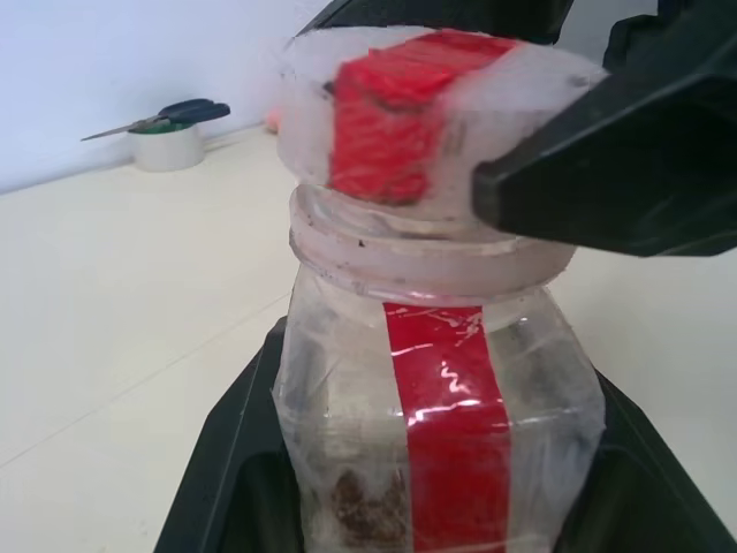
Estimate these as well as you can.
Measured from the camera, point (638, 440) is 2.3in away.
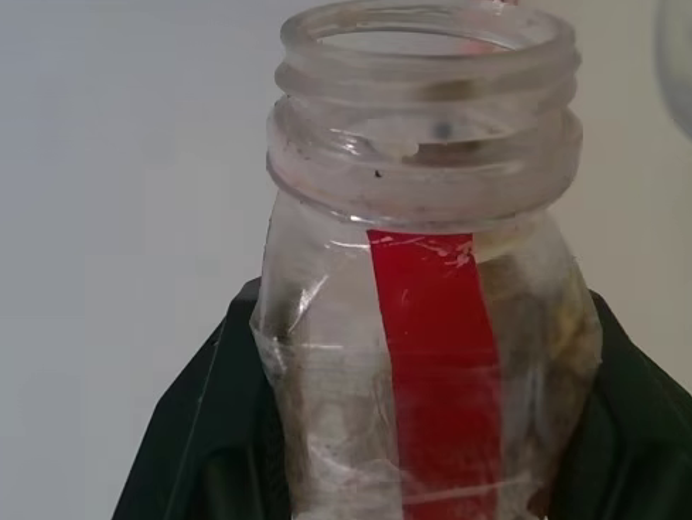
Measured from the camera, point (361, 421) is 2.5in away.
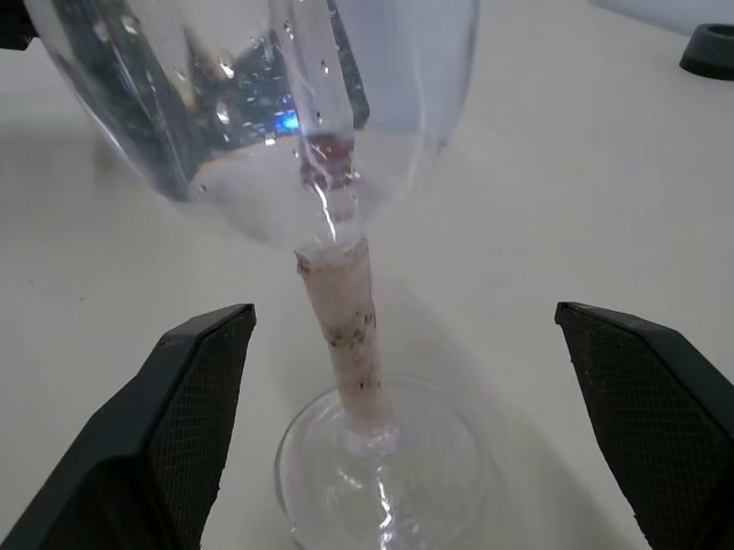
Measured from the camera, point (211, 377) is 3.0in away.
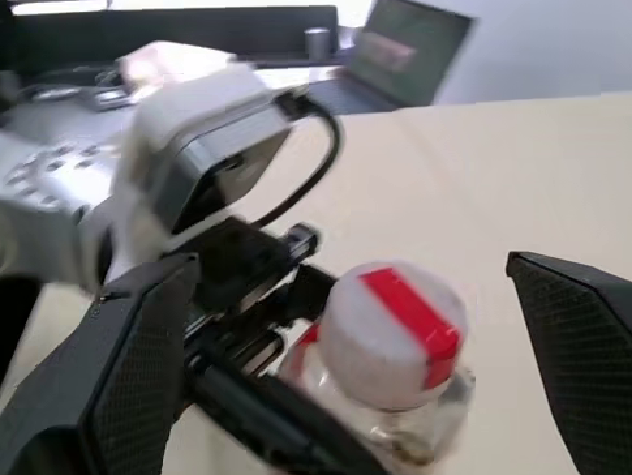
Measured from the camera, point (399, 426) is 5.4in away.
